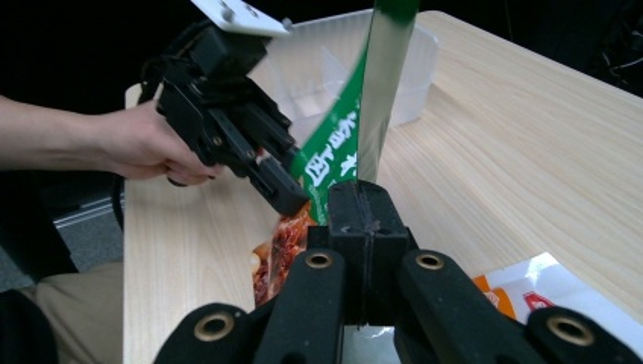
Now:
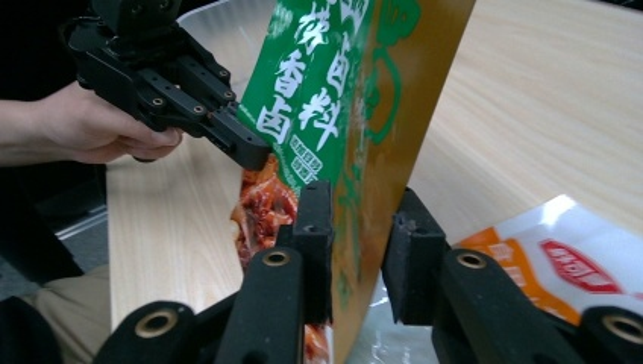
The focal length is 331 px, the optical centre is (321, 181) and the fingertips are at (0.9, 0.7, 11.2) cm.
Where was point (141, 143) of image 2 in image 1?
[186, 169]
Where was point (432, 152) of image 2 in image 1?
[433, 197]
